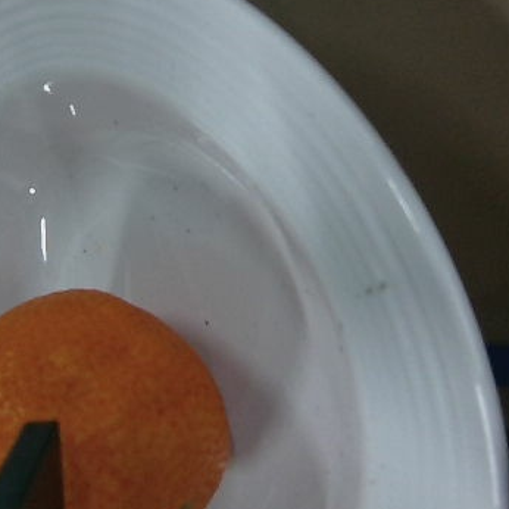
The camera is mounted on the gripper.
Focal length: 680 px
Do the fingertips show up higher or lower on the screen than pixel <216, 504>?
The fingertips are higher in the camera image.
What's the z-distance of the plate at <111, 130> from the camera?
18.8cm or so.
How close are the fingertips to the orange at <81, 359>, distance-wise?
4.4cm.
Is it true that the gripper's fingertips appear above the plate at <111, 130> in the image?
No.
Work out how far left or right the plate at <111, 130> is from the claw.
Something like 3.8cm left.
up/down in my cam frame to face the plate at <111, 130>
Up.
